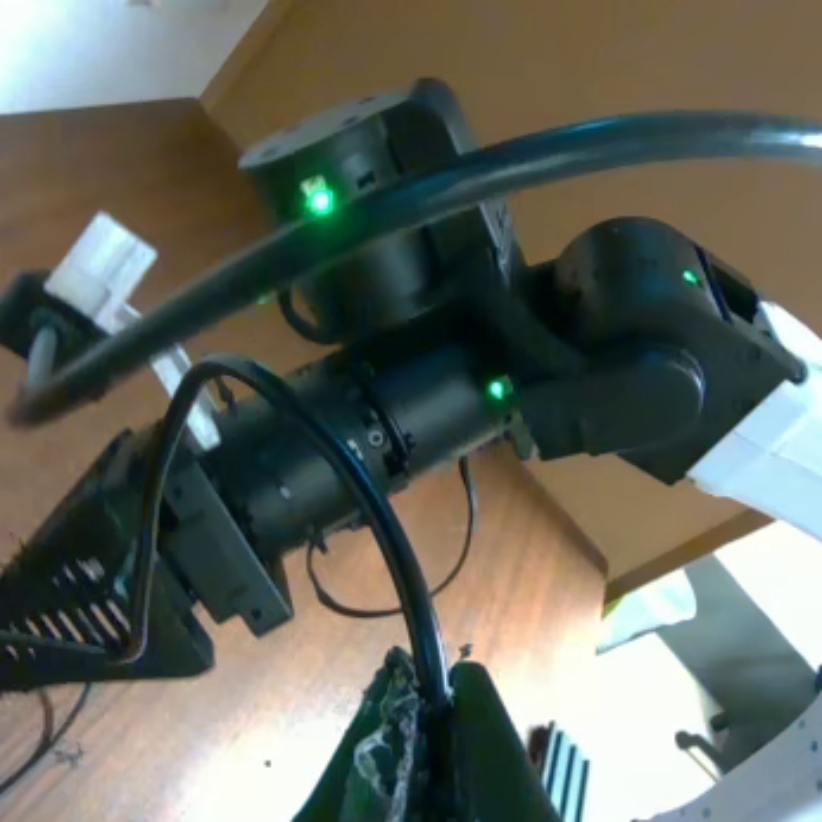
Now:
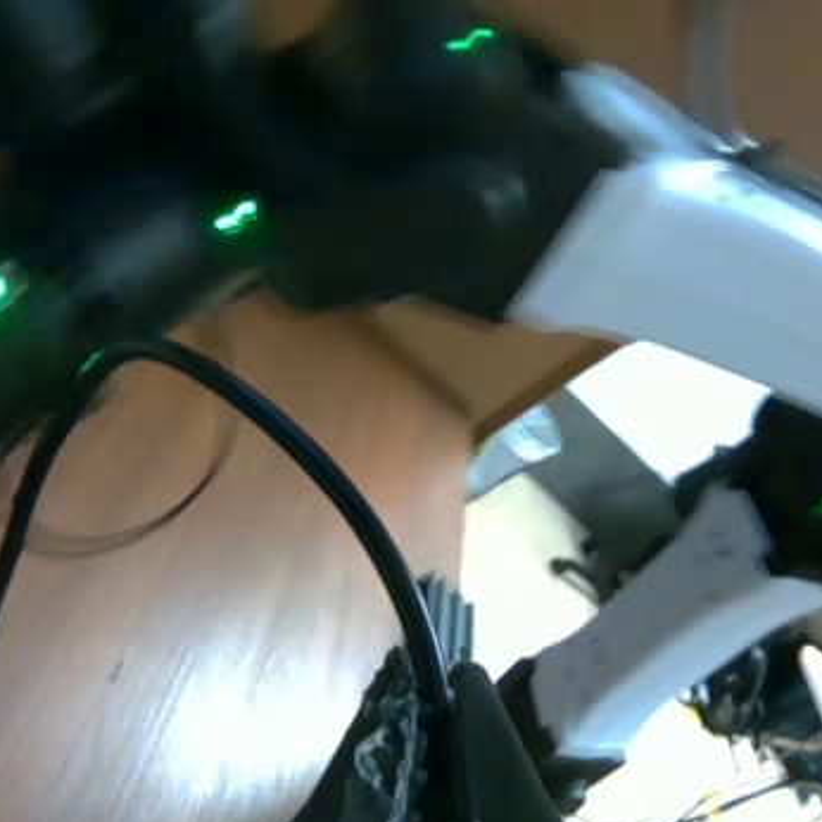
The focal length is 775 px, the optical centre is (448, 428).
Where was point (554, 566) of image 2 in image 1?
[680, 739]
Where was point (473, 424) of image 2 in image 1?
[609, 579]
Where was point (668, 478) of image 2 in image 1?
[813, 662]
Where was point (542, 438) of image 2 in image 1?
[679, 602]
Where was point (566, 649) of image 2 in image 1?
[678, 817]
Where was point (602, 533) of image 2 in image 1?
[734, 711]
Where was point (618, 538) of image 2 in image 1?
[753, 719]
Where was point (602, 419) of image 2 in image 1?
[745, 589]
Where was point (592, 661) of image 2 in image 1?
out of view
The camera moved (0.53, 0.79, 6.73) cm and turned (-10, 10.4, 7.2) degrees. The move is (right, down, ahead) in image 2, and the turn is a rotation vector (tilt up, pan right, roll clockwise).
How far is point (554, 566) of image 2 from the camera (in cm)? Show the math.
Same point in image 1: (680, 739)
Lens distortion: small
Without the rotation = (680, 739) rotated by (10, -10.4, -7.2) degrees = (551, 562)
Disparity in y = 562 - 566 = -4 px, too small to triangulate
Estimated depth ≈ 291.6 cm
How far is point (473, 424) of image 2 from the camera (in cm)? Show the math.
Same point in image 1: (609, 579)
Lens distortion: small
Without the rotation = (609, 579) rotated by (10, -10.4, -7.2) degrees = (473, 428)
Disparity in y = 428 - 424 = 4 px, too small to triangulate
Estimated depth ≈ 101.0 cm
